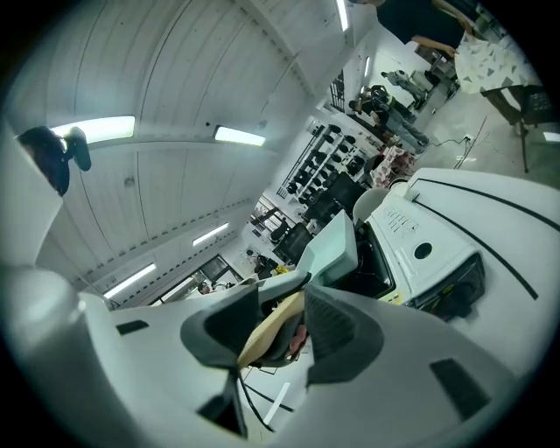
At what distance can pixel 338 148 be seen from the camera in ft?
8.223

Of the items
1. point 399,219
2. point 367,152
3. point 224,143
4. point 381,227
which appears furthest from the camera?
point 367,152

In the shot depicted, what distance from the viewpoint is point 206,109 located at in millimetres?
1351

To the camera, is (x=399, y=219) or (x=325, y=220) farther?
(x=325, y=220)

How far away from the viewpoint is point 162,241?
2.115 m

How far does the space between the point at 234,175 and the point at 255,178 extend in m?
0.876

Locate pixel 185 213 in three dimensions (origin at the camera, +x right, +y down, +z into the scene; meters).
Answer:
(-1.936, -0.173, 2.417)

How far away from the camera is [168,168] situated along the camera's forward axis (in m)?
1.511

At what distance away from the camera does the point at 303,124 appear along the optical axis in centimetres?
310.5

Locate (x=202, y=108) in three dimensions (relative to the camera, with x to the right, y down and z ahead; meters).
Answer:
(-1.017, -1.507, 1.284)

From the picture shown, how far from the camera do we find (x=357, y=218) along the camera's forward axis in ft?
2.532

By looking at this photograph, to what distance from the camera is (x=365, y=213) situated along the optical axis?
729mm

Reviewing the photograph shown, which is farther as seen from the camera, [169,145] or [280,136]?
[280,136]

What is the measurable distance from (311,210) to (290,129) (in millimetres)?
2608

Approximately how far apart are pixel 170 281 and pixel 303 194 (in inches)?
176.48

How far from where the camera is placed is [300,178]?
3093 mm

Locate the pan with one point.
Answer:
(332, 248)

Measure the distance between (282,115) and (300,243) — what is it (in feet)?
9.813
